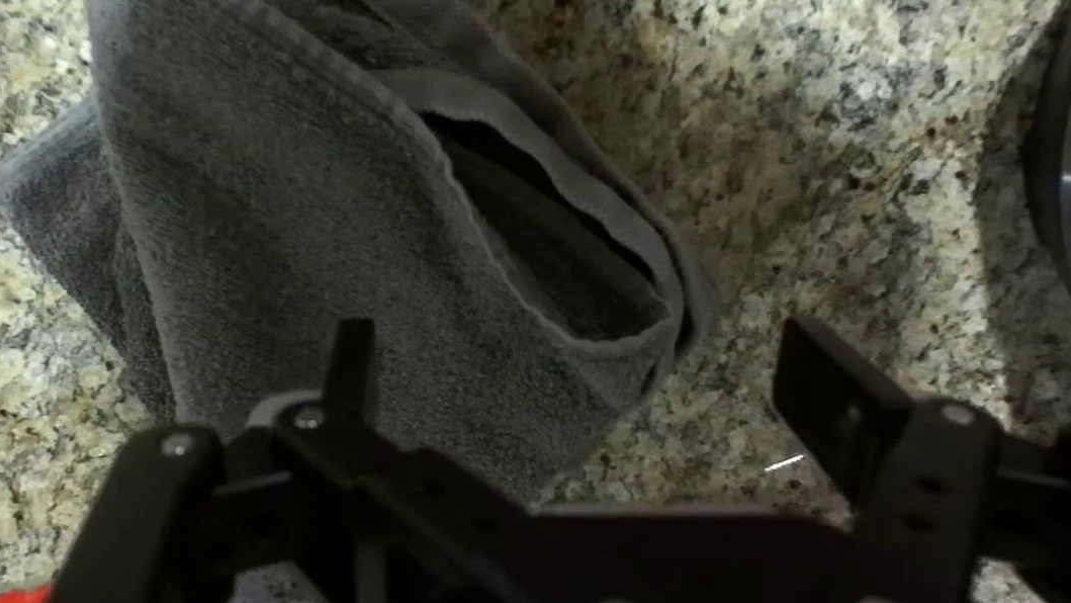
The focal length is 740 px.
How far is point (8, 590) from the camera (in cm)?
36.0
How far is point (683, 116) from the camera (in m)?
0.281
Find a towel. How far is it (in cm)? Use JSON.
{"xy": [267, 245], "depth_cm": 25.2}
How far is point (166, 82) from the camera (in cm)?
22.2
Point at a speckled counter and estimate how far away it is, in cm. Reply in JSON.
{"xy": [803, 134], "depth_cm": 28.2}
